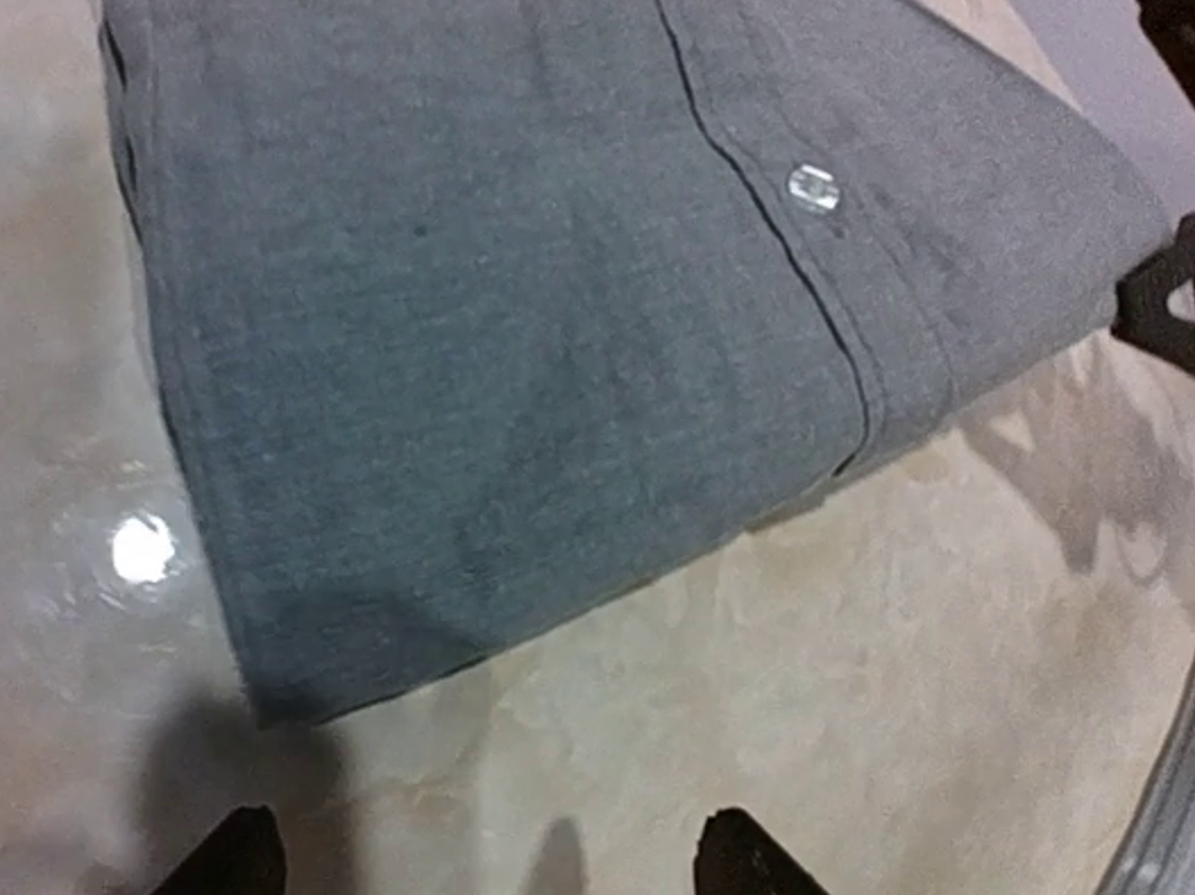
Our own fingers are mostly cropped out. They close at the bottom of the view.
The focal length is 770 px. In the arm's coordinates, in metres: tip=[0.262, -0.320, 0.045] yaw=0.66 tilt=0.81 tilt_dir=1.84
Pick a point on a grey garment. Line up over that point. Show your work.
Grey garment: at (509, 329)
Where the gripper would land: (401, 809)
Offset right in the image ≈ 0.015 m
Offset up in the image ≈ 0.091 m
Image right, in the arm's axes = (cos(yaw), sin(yaw)) = (cos(0.66), sin(0.66)) = (0.790, 0.613)
Image up, in the arm's axes = (-sin(yaw), cos(yaw)) = (-0.613, 0.790)
Move = offset right · image right + offset up · image up = 0.015 · (0.790, 0.613) + 0.091 · (-0.613, 0.790) = (-0.044, 0.081) m
Target = tip + move = (0.262, -0.320) + (-0.044, 0.081) = (0.218, -0.239) m
Distance to move = √((-0.044)² + 0.081²) = 0.092 m
Lined up already (within 0.02 m)? 0.092 ≥ 0.02, so no
